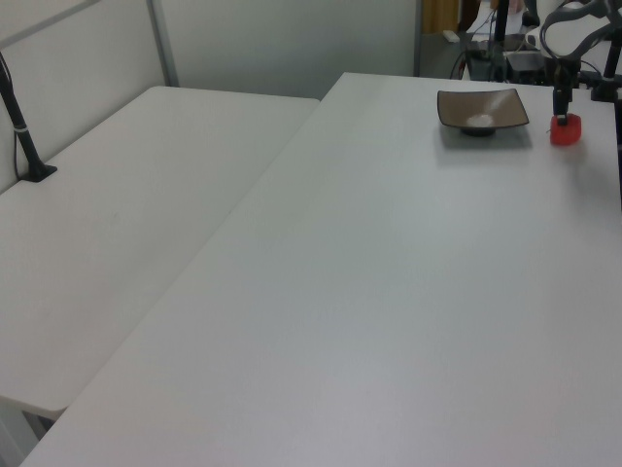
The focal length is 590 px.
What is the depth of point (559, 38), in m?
1.115
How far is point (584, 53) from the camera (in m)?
1.119
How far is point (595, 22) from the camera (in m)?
1.056
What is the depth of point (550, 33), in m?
1.126
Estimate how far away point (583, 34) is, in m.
1.083
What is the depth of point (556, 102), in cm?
130.7
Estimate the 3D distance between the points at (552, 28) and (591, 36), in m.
0.073
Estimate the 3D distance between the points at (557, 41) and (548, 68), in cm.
19.0
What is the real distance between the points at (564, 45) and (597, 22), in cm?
7.3
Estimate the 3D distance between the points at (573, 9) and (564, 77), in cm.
22.2
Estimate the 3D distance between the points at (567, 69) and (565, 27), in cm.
20.2
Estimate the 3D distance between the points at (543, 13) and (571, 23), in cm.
14.2
